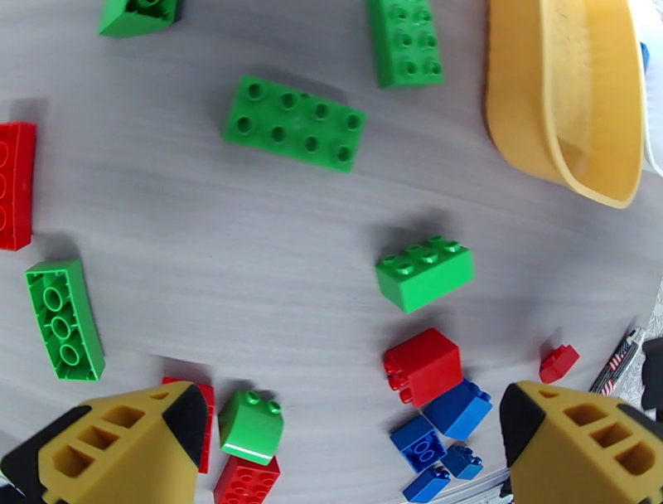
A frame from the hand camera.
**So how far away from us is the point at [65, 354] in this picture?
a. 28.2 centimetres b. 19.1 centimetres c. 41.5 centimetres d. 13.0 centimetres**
d

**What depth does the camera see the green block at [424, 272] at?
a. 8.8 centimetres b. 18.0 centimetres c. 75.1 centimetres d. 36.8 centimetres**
b

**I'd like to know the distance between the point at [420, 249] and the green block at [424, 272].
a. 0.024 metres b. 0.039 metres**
a

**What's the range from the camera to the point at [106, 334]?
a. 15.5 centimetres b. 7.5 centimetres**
a

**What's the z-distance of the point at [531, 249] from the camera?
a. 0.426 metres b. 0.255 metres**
b

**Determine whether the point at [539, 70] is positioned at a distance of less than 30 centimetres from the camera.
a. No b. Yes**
b

